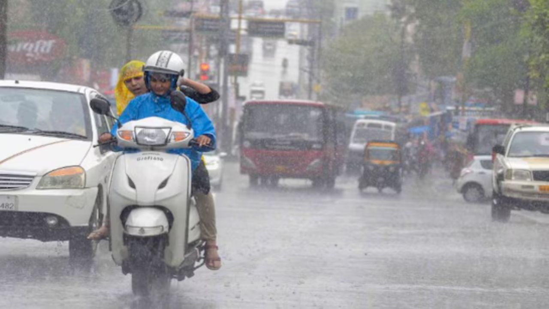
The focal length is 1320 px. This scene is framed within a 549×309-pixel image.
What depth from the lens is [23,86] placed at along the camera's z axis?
40.9 ft

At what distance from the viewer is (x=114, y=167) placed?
858 centimetres

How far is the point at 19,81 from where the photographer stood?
1261cm

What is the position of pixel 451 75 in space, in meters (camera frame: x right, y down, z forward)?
(9.40, -4.17, 70.00)

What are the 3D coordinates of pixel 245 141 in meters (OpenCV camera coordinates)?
(-0.82, -0.37, 37.47)

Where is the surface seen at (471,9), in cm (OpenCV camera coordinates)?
(693, -512, 4656)

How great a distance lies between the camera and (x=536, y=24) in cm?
3161

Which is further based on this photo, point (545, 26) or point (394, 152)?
point (394, 152)

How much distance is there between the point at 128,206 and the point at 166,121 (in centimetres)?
61

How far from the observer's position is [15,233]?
1106 cm

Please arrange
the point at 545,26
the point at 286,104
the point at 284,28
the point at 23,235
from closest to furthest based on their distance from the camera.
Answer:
the point at 23,235
the point at 545,26
the point at 286,104
the point at 284,28

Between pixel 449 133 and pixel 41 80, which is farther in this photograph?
pixel 449 133

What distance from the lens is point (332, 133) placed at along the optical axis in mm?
39219

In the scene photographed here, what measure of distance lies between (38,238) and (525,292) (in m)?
4.09

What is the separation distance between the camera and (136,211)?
326 inches

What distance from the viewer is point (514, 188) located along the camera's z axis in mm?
22312

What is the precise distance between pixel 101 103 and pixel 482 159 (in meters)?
27.4

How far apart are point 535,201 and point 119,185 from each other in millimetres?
14729

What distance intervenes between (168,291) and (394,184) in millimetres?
31879

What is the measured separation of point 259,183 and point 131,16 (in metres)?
11.7

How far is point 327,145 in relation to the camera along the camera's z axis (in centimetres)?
3803

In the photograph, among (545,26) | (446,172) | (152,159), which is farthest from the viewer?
(446,172)

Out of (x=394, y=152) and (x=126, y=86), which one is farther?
(x=394, y=152)
